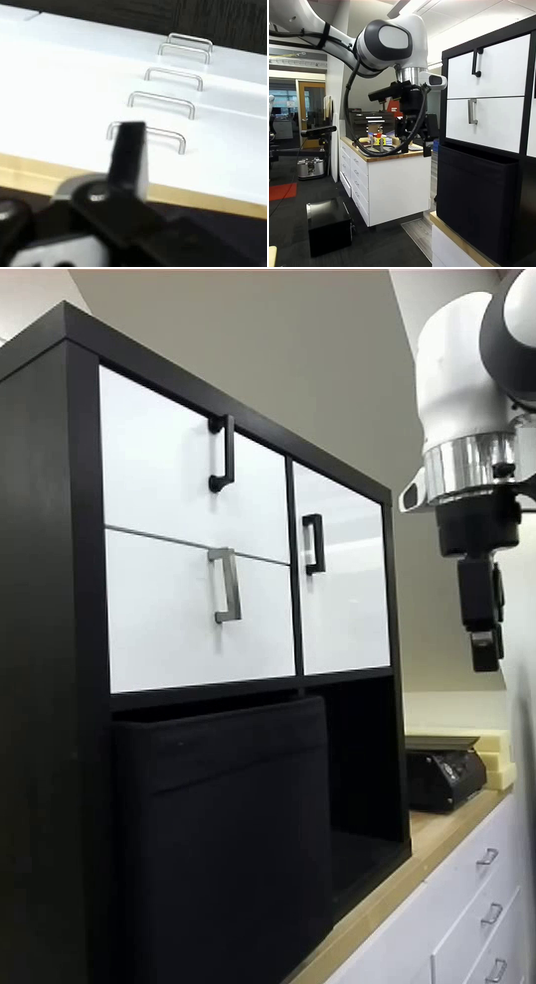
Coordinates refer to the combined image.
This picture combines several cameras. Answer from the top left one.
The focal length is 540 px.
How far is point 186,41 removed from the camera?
1.318m

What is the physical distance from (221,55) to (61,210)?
120.8 centimetres

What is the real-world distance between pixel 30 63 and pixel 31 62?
11mm

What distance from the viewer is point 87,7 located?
149.4 centimetres

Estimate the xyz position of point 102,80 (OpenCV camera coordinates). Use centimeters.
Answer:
(-5.5, -9.9, 100.4)

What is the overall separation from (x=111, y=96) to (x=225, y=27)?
24.75 inches

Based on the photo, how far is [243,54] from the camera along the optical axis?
132.8 centimetres

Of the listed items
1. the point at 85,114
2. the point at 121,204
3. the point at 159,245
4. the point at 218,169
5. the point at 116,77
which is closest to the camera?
the point at 159,245

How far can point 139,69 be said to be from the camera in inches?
42.87

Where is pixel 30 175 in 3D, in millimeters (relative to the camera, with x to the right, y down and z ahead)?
(-121, 49, 669)

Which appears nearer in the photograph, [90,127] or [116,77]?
[90,127]

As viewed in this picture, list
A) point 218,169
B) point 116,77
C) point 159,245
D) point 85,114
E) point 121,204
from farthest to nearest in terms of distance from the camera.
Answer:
point 116,77 > point 85,114 > point 218,169 > point 121,204 > point 159,245

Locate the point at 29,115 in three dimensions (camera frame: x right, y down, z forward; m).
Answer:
(-0.151, -0.028, 0.820)

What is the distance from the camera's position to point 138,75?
1.056 m

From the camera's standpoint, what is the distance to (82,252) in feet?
0.384

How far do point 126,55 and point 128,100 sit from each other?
27.1 centimetres

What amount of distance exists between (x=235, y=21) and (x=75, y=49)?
0.498m

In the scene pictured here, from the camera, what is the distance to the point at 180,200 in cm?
63.5

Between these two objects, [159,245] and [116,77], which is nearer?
[159,245]

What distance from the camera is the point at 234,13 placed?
4.657 ft

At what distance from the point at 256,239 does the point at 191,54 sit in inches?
29.14

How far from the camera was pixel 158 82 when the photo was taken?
1.029 m
